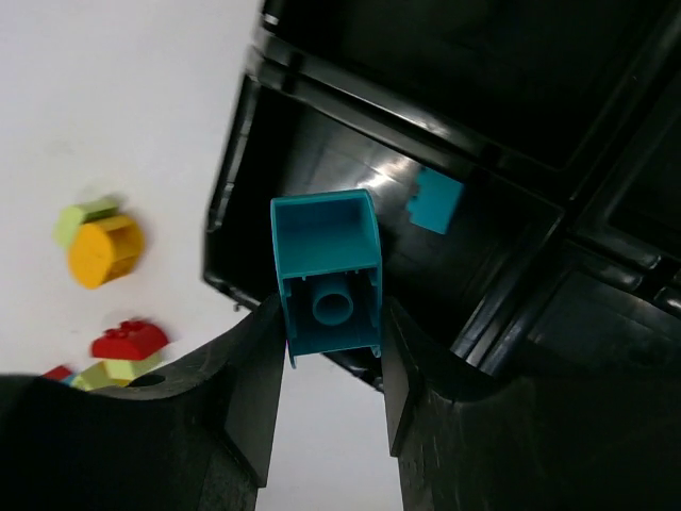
| estimated depth of the cyan brick located at column 325, row 268 | 0.132 meters. |
| estimated depth of the black tray located at column 228, row 202 | 0.254 meters. |
| the point at column 487, row 238 camera range | 0.243 meters. |
| sensor-to-point at column 421, row 390 distance | 0.073 meters. |
| foreground pick, the point at column 241, row 301 vs the point at column 347, row 320 | The point at column 347, row 320. |
| the point at column 336, row 65 z distance from camera | 0.170 meters. |
